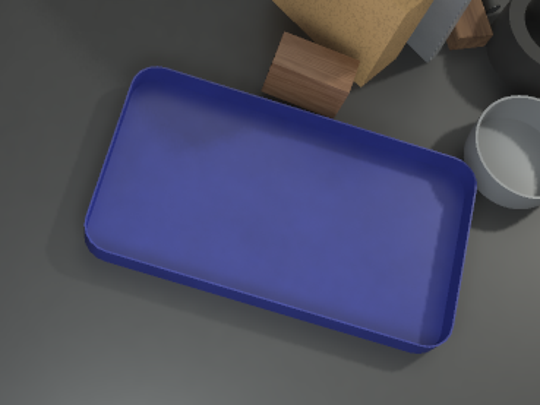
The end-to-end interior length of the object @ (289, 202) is 319 millimeters.
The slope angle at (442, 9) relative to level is 80 deg.
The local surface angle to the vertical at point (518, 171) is 90 deg.
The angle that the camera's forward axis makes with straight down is 26 deg.
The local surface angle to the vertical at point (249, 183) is 90 deg.
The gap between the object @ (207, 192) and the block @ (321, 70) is 15 millimeters.
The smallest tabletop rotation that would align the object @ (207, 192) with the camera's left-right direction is 13 deg.
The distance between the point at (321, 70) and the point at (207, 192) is 147 millimeters.
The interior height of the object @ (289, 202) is 23 millimeters.
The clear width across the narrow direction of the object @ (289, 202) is 180 millimeters.
